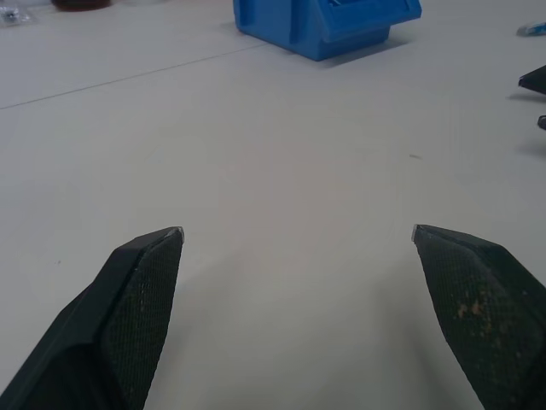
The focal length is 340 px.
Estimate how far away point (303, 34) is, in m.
0.303
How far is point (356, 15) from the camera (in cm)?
28.8
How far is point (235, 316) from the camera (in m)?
0.116
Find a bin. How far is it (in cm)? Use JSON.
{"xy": [324, 33], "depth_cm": 27.8}
